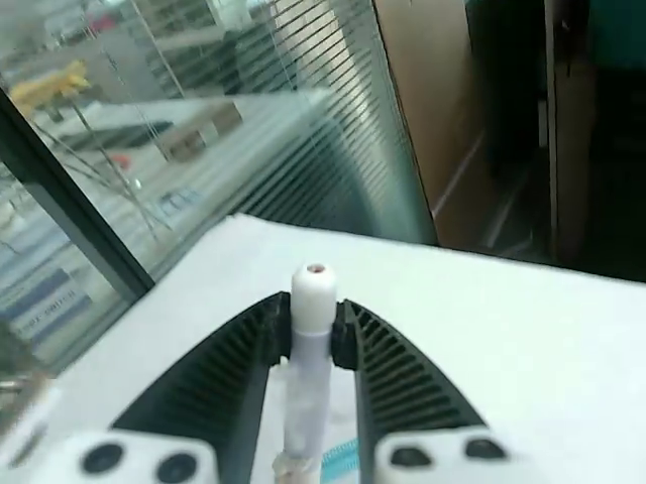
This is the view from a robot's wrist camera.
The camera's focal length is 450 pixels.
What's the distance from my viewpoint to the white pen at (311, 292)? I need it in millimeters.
125 millimeters
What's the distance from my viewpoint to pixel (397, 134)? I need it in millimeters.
1143 millimeters
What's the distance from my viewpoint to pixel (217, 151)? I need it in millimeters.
781 millimeters
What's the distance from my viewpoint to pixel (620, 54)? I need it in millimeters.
823 millimeters
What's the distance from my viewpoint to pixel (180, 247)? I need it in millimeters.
760 millimeters
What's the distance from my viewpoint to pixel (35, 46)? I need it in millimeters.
534 millimeters
